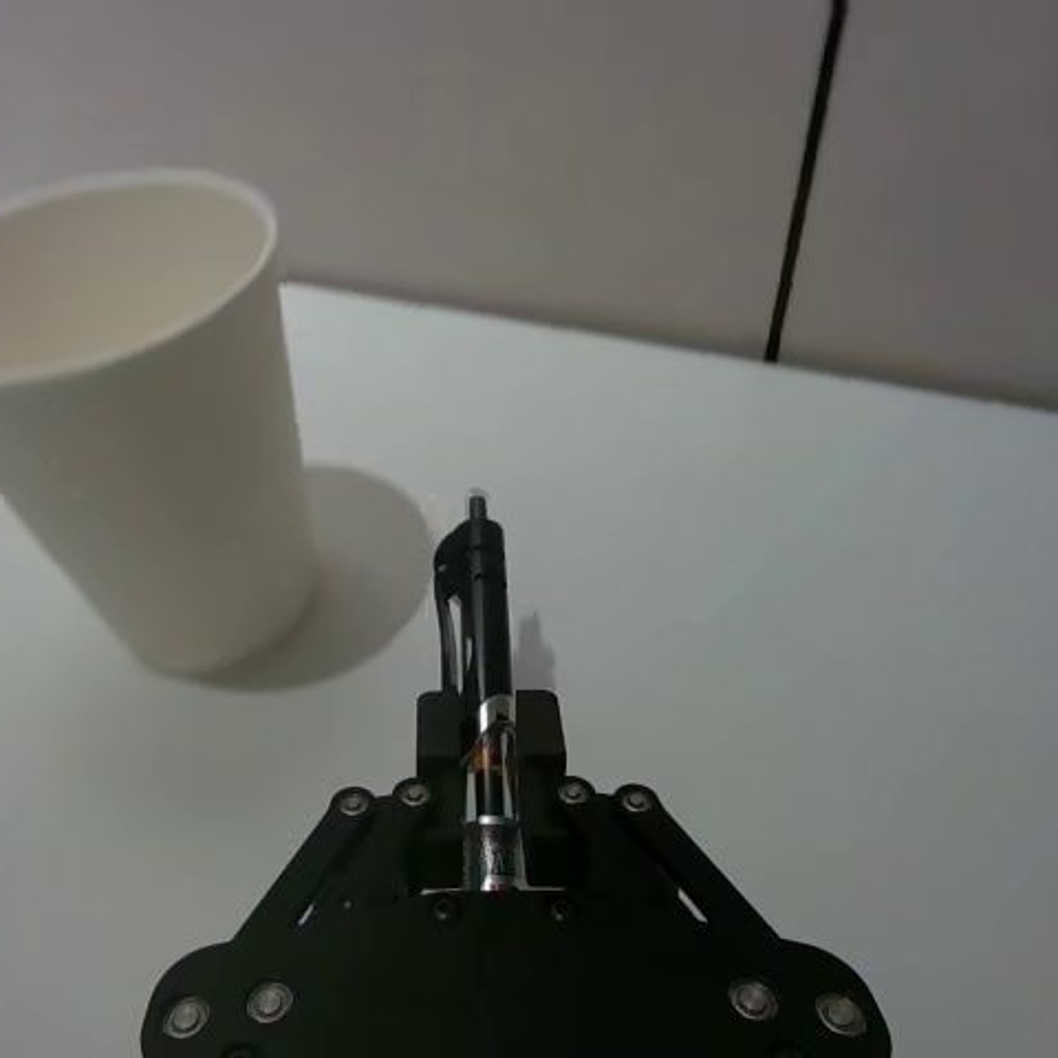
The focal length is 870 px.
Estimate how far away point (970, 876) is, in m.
0.191
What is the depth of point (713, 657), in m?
0.237
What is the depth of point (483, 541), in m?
0.184
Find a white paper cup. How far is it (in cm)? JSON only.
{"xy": [87, 331], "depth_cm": 23.1}
